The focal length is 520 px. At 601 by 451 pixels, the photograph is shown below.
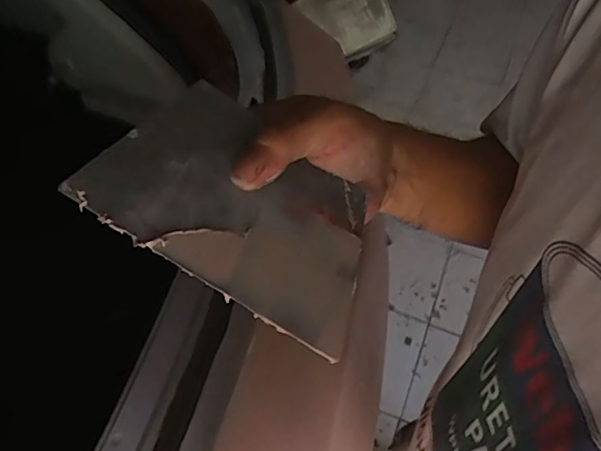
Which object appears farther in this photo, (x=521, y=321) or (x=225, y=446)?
(x=225, y=446)

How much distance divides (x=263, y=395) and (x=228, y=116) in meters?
0.20

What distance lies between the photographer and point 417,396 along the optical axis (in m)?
1.39

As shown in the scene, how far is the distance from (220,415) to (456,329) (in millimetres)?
1271

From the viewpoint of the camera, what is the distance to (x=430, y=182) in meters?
0.36

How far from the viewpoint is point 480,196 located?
15.57 inches

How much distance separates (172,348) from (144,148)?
143 millimetres

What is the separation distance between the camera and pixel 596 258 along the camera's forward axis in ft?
0.76

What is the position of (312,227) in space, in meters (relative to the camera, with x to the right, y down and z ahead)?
(0.007, 0.001, 0.273)

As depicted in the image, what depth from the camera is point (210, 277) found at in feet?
0.77

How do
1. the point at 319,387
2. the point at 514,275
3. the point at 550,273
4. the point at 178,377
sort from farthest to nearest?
the point at 319,387, the point at 178,377, the point at 514,275, the point at 550,273

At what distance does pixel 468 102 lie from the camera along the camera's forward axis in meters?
2.33

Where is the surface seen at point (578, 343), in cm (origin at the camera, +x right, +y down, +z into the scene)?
(12.6, 5.4, 23.5)

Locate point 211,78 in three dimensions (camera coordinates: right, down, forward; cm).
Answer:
(-14.5, -23.9, 84.3)

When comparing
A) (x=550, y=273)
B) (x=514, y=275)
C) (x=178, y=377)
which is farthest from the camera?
(x=178, y=377)

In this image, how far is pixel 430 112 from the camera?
2202 millimetres

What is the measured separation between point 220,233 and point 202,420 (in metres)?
0.15

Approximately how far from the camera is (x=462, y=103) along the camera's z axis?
229.2 cm

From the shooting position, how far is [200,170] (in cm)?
25.3

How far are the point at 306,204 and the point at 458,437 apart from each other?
18.1 centimetres

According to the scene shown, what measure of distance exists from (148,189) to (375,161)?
0.13 metres

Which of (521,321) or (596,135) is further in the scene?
(521,321)

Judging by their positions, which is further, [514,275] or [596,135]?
[514,275]
